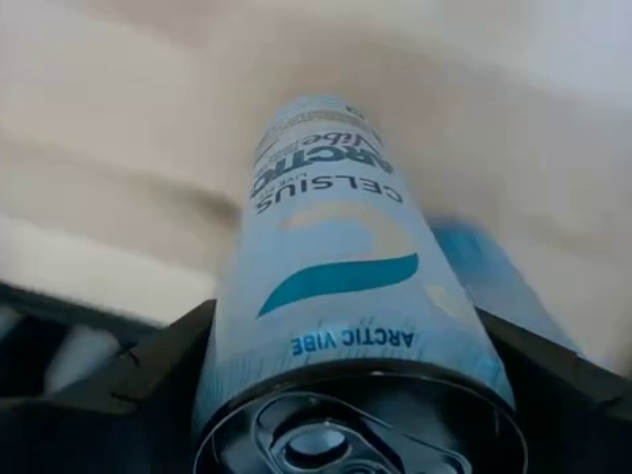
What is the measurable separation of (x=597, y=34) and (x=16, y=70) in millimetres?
262

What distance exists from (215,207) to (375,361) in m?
0.18

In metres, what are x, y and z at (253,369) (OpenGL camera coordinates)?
(-0.010, -0.020, -0.065)

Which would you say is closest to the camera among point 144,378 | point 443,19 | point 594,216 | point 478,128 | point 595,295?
point 144,378

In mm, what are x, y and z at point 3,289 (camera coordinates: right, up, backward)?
(-192, -32, -251)

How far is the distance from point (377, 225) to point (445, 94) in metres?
0.14

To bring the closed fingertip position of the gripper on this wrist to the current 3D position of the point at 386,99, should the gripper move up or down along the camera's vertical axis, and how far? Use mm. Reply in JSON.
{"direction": "up", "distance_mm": 83}

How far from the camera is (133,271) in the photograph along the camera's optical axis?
0.25m

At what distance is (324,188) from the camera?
0.10 m

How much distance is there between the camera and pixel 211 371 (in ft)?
0.24

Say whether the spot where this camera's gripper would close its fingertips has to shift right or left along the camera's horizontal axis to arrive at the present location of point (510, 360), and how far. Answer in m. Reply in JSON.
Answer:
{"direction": "right", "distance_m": 0.029}

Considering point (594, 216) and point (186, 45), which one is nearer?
point (186, 45)

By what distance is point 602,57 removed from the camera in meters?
0.19

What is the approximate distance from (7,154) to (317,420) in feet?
0.75

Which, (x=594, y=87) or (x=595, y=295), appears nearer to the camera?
(x=594, y=87)

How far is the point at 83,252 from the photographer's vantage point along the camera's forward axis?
239mm

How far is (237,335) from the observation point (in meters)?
0.07

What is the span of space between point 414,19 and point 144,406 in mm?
184

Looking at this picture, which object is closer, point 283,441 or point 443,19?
point 283,441

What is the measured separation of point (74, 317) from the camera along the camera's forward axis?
0.26 m

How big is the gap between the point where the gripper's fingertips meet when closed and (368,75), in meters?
0.13

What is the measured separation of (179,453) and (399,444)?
3.7cm

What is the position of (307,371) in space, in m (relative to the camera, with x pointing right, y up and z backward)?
(-0.001, -0.020, -0.062)

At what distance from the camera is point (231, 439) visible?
65 millimetres

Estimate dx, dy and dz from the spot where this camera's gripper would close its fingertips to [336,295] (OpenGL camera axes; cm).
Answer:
(-0.2, 0.9, 3.8)

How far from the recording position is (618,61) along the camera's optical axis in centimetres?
19.2

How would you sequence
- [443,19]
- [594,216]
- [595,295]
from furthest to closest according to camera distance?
[595,295] → [594,216] → [443,19]
